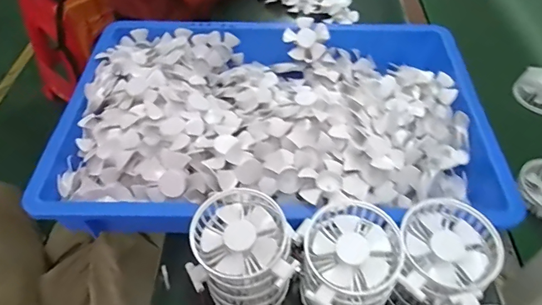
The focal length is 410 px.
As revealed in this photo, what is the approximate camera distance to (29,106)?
1654mm

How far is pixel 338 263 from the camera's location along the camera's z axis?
0.394 m

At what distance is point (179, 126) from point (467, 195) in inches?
15.09

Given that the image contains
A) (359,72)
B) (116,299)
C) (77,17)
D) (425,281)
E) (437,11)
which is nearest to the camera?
(425,281)

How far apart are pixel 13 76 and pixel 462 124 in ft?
5.968

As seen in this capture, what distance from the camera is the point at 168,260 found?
1.664ft

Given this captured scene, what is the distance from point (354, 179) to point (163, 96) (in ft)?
0.877

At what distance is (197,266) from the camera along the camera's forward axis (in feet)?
1.337

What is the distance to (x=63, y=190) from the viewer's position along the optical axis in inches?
20.05

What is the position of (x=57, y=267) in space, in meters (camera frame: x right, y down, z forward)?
(-0.492, 0.266, 0.951)

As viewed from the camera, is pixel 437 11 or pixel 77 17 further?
pixel 77 17

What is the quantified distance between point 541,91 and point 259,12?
54.4 centimetres

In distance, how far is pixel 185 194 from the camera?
0.480 meters

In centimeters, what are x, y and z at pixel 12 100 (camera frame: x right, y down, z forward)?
(-104.0, -20.9, 166.0)

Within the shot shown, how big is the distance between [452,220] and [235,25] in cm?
46.9

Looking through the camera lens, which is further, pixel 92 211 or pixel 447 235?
pixel 92 211

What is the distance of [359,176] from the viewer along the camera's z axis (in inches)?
19.23

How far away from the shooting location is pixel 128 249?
0.926 m

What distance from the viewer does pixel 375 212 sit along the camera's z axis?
0.409 meters

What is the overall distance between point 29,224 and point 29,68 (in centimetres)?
95.5

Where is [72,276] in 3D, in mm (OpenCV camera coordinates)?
(-454, 284, 941)

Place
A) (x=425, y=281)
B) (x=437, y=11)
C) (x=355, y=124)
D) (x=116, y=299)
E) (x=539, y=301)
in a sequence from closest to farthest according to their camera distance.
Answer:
(x=425, y=281) → (x=539, y=301) → (x=355, y=124) → (x=116, y=299) → (x=437, y=11)

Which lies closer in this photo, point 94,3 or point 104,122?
point 104,122
